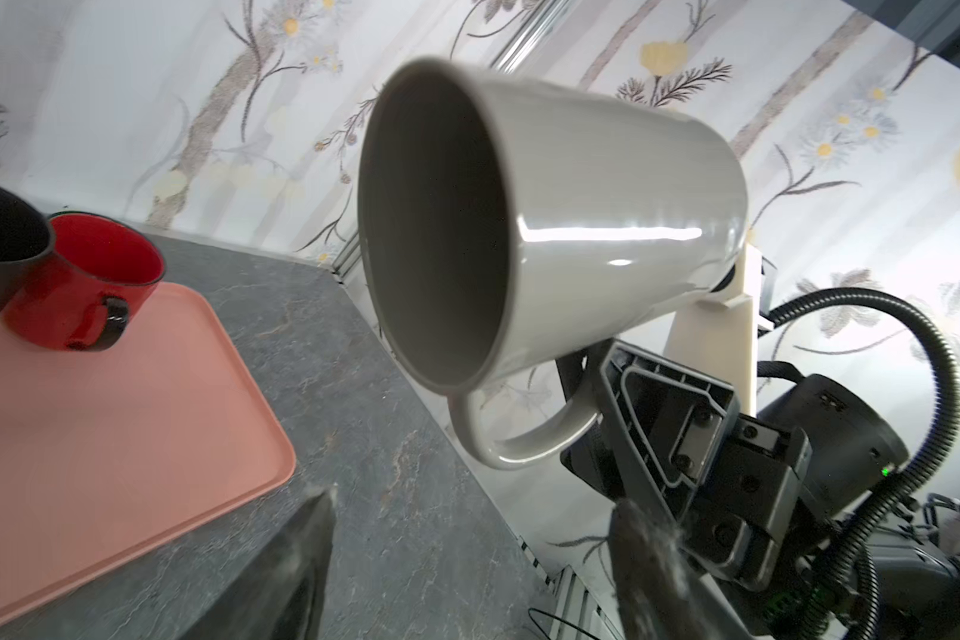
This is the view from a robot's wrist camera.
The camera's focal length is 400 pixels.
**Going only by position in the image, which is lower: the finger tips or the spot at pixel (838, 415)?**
the finger tips

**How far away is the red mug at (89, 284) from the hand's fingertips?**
38.1 cm

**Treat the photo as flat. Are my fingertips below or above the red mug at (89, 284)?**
below

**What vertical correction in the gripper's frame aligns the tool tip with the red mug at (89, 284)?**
5.5 cm down

